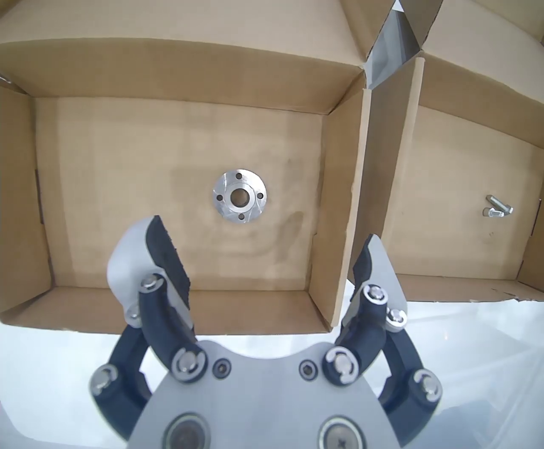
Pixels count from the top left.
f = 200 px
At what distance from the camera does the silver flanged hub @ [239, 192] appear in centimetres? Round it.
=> 21cm
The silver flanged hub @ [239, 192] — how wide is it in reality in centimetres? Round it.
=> 6cm
